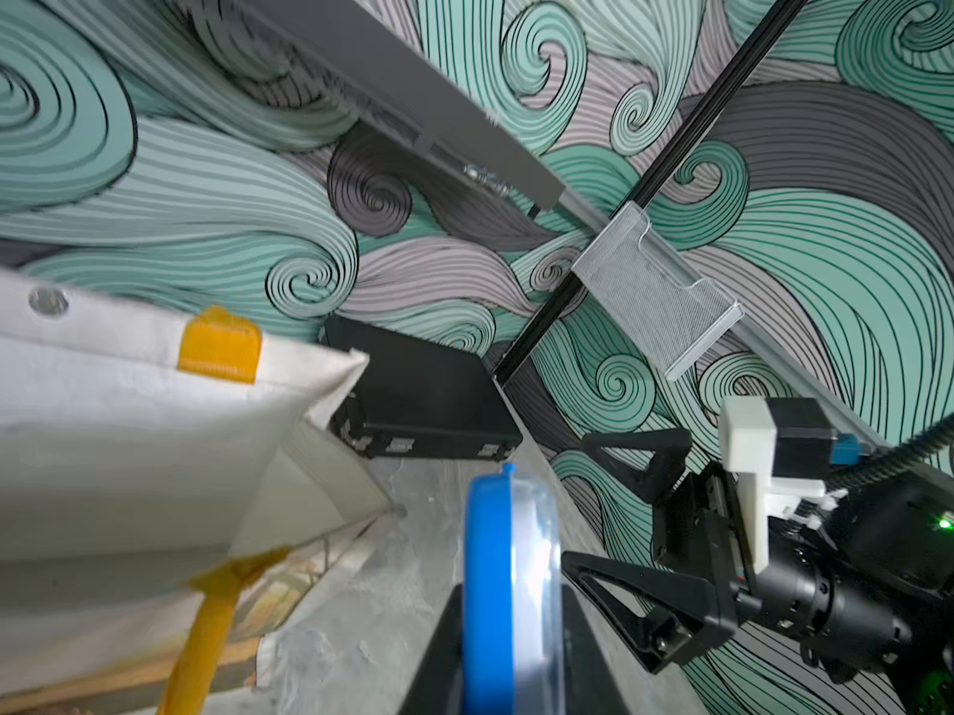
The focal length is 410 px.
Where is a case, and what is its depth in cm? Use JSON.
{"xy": [508, 594], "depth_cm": 6.9}
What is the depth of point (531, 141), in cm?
59.5
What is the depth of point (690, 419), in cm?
70.9
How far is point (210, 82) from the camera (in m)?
0.382
